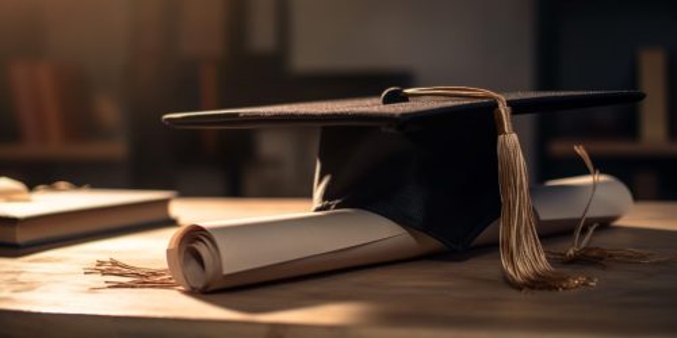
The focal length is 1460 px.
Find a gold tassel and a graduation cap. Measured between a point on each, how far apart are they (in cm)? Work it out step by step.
Gold tassel: pixel (513, 203), depth ≈ 93.1 cm
Graduation cap: pixel (427, 164), depth ≈ 99.2 cm
Difference across the image ≈ 5.7 cm
Depth difference = 99.2 − 93.1 = 6.1 cm
Straight-line distance = √(difference across the image² + depth difference²) = √(5.7² + 6.1²) = 8.3 cm
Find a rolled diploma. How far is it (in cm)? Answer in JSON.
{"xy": [354, 237], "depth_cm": 94.0}
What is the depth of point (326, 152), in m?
1.044
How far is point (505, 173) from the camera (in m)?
0.939
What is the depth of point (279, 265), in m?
0.898
